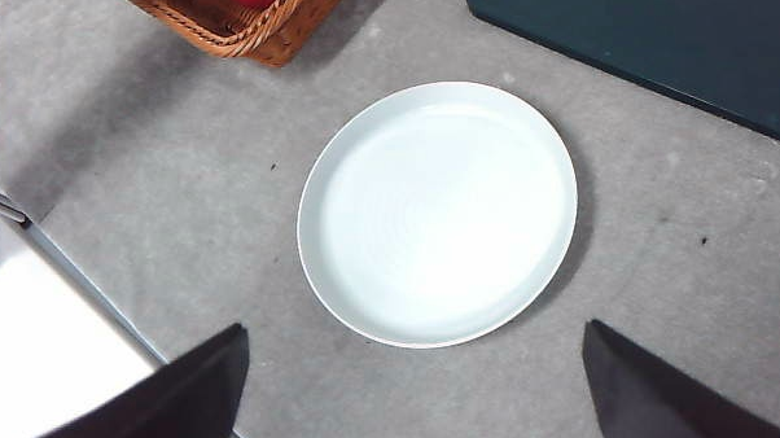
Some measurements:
* **the plate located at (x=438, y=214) left or right of hand:** Right.
* **viewer distance to the plate:** 0.386 m.
